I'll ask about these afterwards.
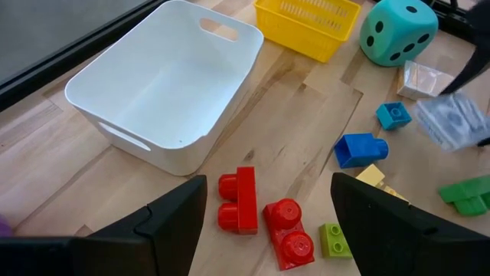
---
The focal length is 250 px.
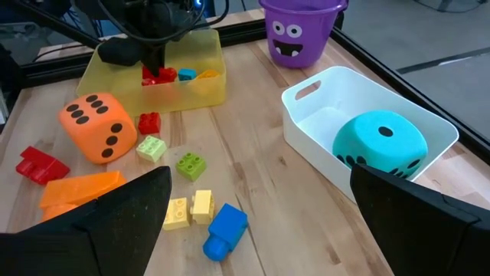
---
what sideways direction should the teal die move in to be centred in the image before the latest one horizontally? left
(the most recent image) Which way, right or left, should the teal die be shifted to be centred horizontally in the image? left
